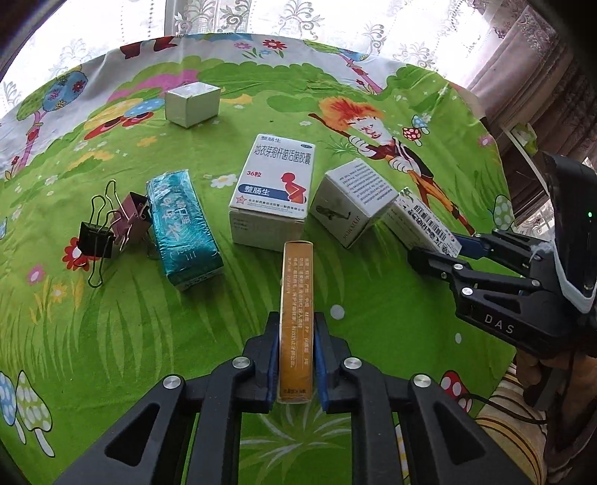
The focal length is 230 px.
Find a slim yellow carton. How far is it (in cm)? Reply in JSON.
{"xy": [295, 386], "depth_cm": 8.9}
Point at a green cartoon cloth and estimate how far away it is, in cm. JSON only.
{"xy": [112, 362], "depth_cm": 9.3}
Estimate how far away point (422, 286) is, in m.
0.166
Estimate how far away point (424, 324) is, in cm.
15.2
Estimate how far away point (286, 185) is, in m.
0.121
